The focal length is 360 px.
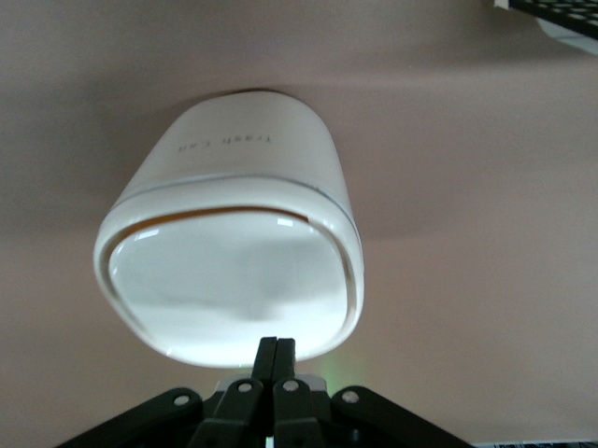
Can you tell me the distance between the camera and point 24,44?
0.752ft

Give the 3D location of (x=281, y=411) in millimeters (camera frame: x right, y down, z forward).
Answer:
(-6, 50, 96)

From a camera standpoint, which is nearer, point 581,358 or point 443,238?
point 443,238

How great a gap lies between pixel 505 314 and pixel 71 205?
1.551 ft

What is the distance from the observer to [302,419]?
88mm

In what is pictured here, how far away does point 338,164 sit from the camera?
0.772 feet

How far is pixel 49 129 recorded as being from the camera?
0.872 ft

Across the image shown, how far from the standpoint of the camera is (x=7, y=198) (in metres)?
0.304

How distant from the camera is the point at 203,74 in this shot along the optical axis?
0.799 feet

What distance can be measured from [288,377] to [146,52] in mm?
223

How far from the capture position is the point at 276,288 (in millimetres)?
174

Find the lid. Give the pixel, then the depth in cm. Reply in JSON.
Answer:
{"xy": [229, 289], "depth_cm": 17.3}

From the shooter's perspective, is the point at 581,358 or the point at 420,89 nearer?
the point at 420,89

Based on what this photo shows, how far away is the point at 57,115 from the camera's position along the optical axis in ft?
0.850

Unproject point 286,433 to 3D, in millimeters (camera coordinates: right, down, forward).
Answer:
(-4, 47, 81)

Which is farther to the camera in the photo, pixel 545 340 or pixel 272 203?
pixel 545 340

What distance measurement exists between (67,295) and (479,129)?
0.432m

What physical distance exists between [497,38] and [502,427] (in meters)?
0.683
